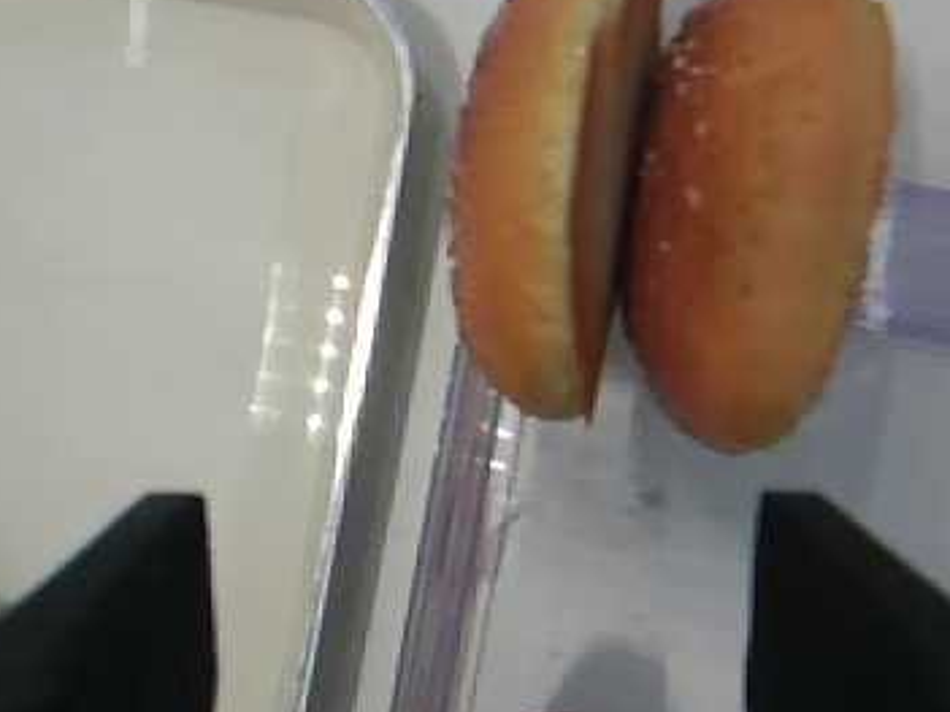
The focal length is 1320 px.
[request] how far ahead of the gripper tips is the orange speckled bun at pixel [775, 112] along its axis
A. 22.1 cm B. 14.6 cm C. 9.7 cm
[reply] C.
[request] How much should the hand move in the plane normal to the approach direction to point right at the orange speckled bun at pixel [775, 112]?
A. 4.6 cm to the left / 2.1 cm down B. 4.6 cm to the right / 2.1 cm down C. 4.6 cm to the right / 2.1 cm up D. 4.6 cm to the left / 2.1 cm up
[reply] C.
